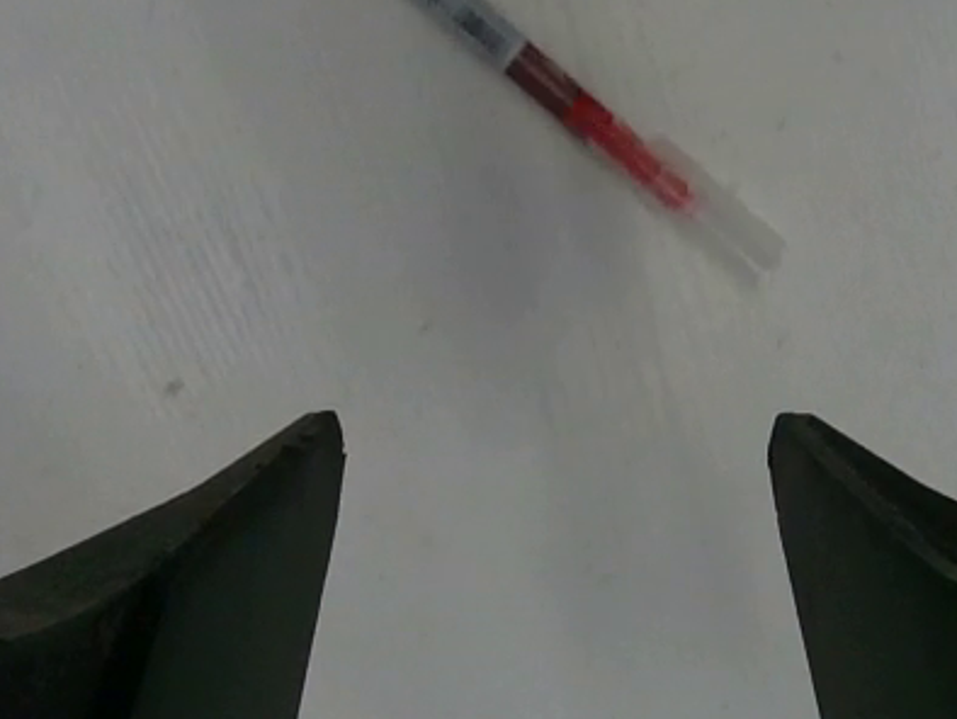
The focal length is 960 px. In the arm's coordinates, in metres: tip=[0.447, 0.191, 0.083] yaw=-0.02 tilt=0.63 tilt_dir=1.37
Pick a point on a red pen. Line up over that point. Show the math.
Red pen: at (533, 69)
Going straight down, the gripper lands at: (506, 296)
Error right in the image ≈ 0.007 m
Error up in the image ≈ 0.056 m
Image right, in the arm's axes = (cos(yaw), sin(yaw)) = (cos(-0.02), sin(-0.02)) = (1.000, -0.020)
Image up, in the arm's axes = (-sin(yaw), cos(yaw)) = (0.020, 1.000)
Move = error right · image right + error up · image up = 0.007 · (1.000, -0.020) + 0.056 · (0.020, 1.000) = (0.008, 0.056) m
Target = tip + move = (0.447, 0.191) + (0.008, 0.056) = (0.455, 0.247) m
Length of the move = √(0.008² + 0.056²) = 0.057 m
Already lined up (within 0.02 m)? 0.057 ≥ 0.02, so no
